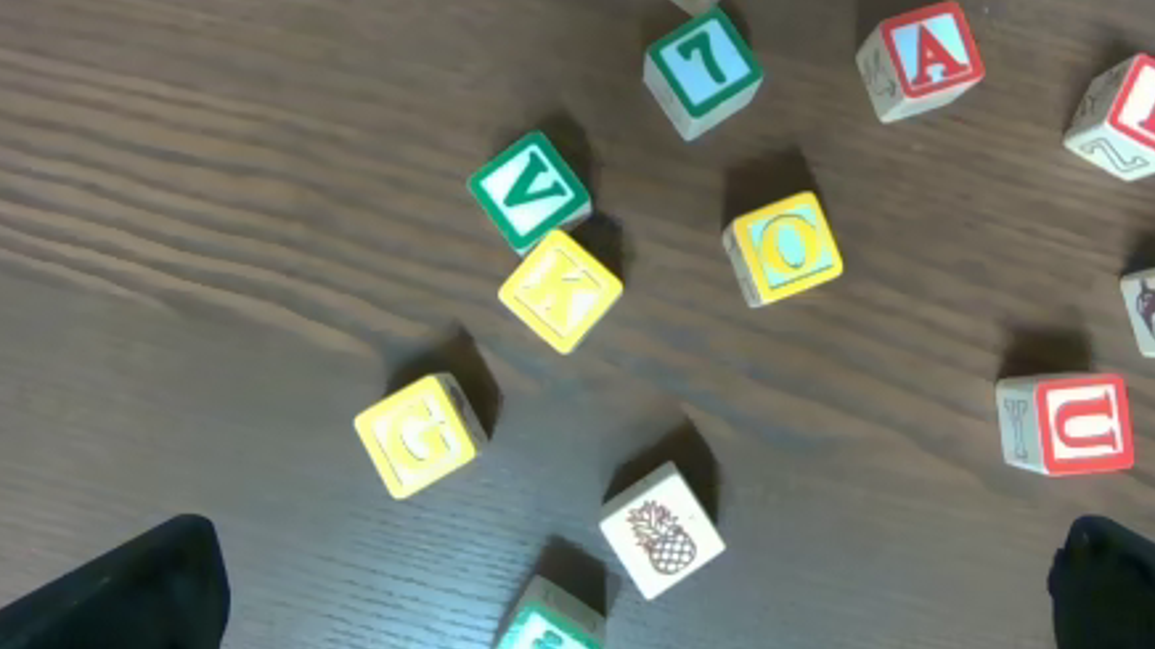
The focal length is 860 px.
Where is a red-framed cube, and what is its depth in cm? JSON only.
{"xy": [923, 64], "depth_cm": 29.0}
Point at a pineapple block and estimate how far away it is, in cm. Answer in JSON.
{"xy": [658, 528], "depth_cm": 27.2}
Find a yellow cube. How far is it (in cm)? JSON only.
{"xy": [562, 290], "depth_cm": 28.0}
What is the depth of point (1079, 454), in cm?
27.7
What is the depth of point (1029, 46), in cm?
32.3
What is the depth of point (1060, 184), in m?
0.317
